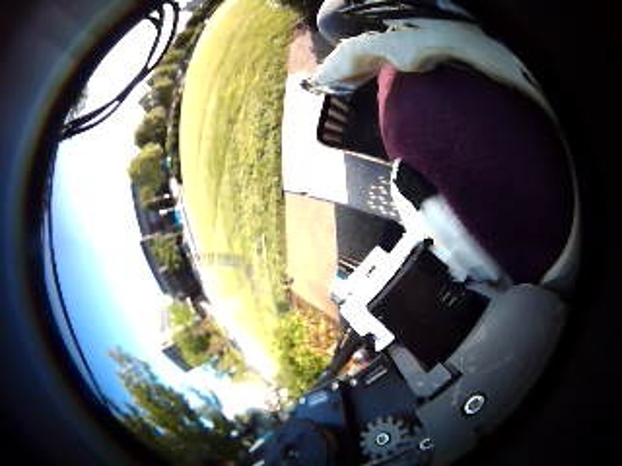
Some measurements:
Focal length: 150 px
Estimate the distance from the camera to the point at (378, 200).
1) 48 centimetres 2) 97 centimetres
1
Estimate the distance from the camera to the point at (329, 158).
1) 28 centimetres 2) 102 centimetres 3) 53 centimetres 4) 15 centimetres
3
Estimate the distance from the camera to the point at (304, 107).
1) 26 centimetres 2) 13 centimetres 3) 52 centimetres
3
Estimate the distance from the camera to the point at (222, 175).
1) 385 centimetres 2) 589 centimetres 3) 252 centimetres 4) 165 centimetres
3
